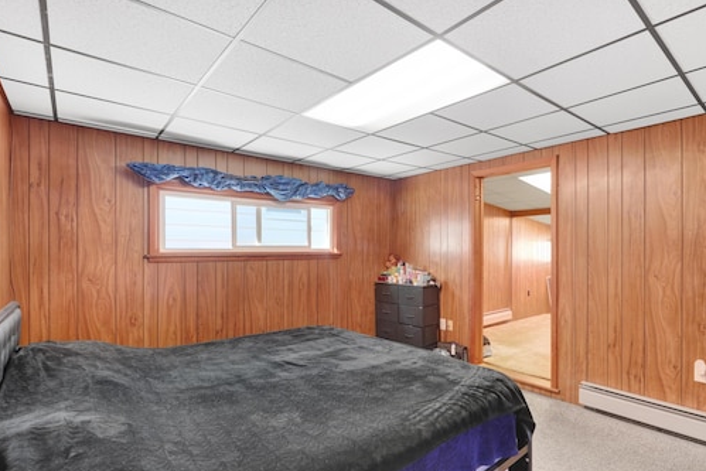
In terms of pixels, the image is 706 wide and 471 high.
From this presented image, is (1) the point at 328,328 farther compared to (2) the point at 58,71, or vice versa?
(1) the point at 328,328

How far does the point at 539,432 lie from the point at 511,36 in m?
2.80

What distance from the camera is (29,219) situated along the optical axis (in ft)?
10.6

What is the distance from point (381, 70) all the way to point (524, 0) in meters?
0.87

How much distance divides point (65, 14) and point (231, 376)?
6.33ft

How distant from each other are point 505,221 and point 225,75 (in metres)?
6.32

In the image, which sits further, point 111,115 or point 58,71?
point 111,115

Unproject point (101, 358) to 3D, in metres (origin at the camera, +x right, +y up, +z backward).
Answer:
(-1.39, -0.70, -2.22)

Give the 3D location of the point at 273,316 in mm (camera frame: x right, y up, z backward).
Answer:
(-874, -932, -4341)

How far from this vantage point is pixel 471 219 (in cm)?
435

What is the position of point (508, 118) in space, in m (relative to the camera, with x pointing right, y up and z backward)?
(1.23, 0.92, -2.84)

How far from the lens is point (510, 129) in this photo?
3102 mm

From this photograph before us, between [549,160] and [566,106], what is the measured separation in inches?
44.5

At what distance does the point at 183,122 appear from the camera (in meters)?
3.26

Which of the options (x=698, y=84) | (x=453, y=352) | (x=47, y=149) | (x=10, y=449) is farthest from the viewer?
(x=453, y=352)

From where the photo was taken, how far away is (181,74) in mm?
2379

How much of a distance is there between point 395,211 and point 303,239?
1475 mm

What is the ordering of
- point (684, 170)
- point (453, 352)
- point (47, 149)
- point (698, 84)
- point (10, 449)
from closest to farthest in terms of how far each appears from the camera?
point (10, 449) < point (698, 84) < point (684, 170) < point (47, 149) < point (453, 352)

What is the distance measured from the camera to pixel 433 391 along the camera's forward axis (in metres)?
1.93

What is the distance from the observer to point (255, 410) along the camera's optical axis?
5.80ft

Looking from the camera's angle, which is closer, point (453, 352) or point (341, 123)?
point (341, 123)

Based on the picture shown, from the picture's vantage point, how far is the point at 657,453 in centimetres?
234

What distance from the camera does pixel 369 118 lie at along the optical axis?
119 inches
